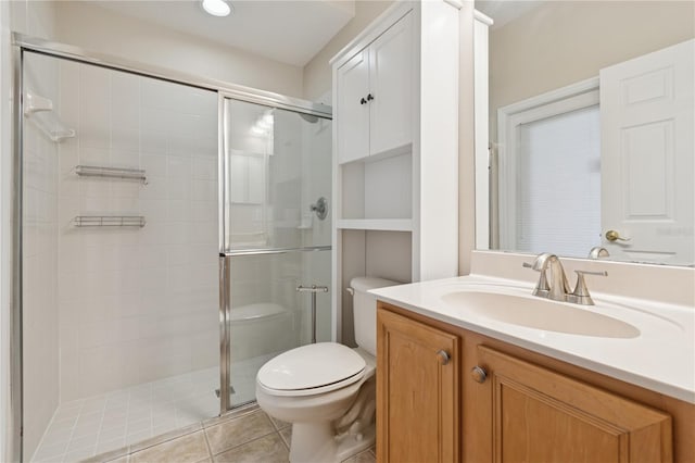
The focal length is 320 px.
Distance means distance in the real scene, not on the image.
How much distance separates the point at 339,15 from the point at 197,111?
117cm

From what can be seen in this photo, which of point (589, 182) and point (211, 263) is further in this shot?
point (211, 263)

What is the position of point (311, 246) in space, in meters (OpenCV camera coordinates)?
(-0.23, 0.09, 2.06)

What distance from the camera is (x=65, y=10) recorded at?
1.88 meters

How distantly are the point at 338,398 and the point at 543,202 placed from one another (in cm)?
106

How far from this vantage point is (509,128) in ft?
4.13

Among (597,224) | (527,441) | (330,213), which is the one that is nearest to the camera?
(527,441)

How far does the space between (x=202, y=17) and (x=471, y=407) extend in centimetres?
254

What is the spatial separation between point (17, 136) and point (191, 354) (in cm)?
163

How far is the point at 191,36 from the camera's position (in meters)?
2.24

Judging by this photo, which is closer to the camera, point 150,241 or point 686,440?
point 686,440

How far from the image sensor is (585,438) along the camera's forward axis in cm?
54

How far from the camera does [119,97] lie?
2037 millimetres

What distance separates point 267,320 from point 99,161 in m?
1.44

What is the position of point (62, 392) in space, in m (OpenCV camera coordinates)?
(-1.69, 0.96, 1.89)

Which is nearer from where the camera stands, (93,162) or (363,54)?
(363,54)

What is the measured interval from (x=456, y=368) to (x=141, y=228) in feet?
7.05

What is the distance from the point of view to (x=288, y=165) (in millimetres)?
1973

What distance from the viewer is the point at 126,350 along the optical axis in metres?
2.09

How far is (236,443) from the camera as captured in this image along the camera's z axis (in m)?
1.52

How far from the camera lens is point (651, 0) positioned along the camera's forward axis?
0.90 m

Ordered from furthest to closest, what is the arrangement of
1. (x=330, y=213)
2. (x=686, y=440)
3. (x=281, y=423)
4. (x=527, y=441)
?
(x=330, y=213), (x=281, y=423), (x=527, y=441), (x=686, y=440)

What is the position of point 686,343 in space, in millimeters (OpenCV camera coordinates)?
(631, 209, 592)
